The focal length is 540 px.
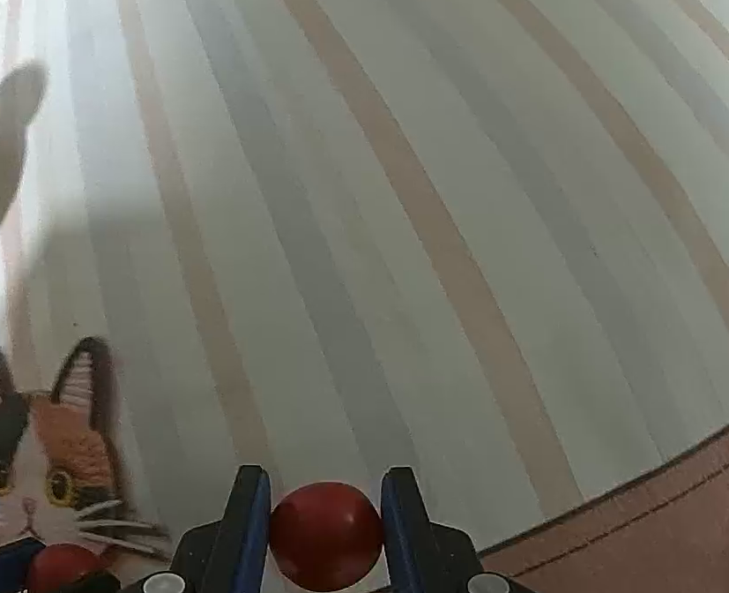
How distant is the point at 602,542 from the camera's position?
0.472 feet

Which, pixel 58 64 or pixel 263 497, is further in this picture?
pixel 58 64

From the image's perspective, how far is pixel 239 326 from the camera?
19.0 centimetres

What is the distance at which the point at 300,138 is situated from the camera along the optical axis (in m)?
0.209

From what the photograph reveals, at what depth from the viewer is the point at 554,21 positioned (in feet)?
0.665

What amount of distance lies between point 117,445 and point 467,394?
0.130 m

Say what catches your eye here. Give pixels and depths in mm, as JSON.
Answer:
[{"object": "striped tablecloth", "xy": [459, 142], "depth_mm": 193}]

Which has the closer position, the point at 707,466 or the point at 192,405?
the point at 707,466

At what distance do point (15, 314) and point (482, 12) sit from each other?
0.825 feet

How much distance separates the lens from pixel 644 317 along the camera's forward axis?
0.162 metres

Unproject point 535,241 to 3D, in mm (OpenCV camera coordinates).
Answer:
(57, -19, 177)

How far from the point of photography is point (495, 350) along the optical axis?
169 mm

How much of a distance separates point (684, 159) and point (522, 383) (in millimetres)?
106

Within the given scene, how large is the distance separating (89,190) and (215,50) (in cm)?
8.9

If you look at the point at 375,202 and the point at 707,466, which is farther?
the point at 375,202

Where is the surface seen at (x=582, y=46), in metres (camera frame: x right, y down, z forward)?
(0.091, -0.104, 0.196)

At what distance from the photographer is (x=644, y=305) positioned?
0.162 m

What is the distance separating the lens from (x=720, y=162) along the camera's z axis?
0.559ft
